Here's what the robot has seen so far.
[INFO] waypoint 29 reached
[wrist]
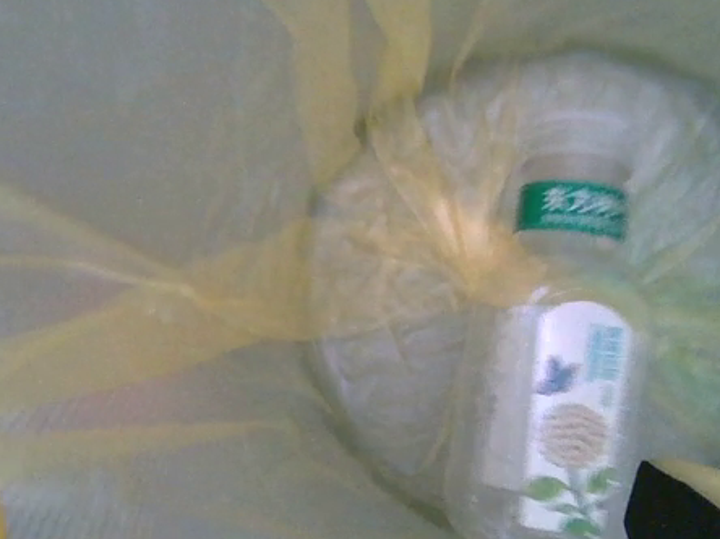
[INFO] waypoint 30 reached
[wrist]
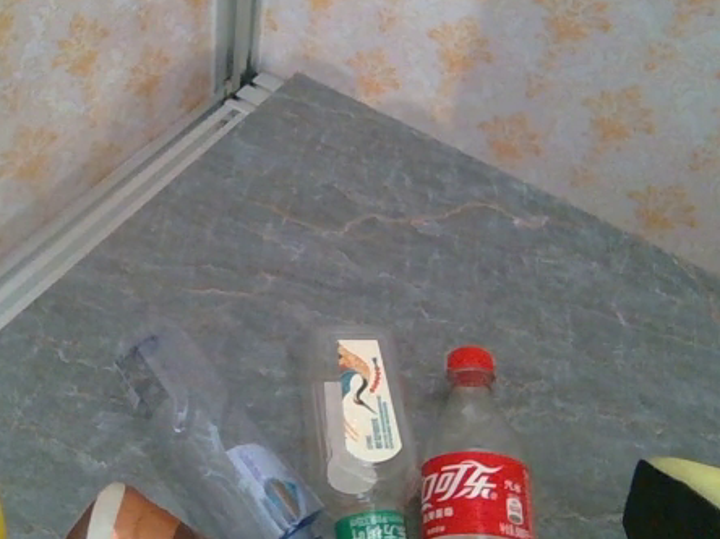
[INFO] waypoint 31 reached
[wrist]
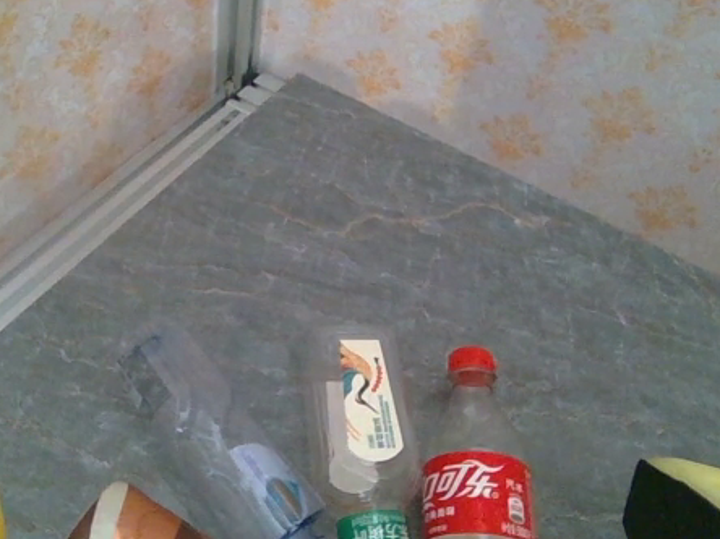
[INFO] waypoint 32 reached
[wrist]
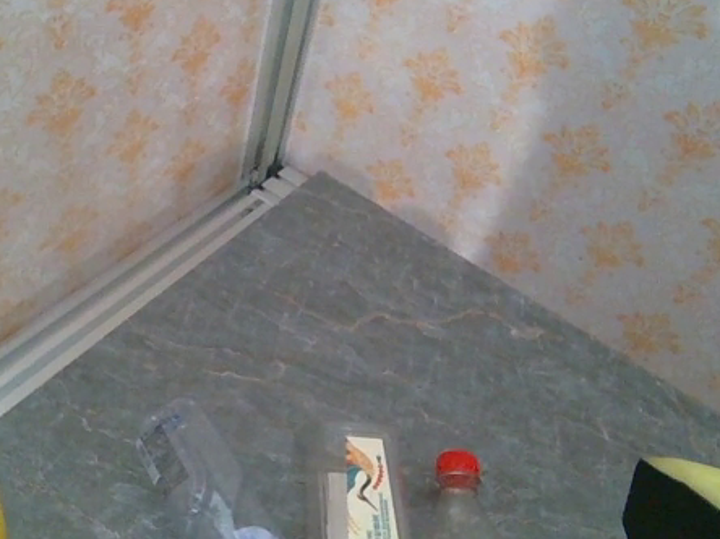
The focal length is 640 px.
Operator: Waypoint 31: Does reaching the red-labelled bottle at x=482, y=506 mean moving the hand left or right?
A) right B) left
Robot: A
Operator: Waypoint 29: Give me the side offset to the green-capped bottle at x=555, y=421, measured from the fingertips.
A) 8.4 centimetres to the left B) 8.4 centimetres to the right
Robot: B
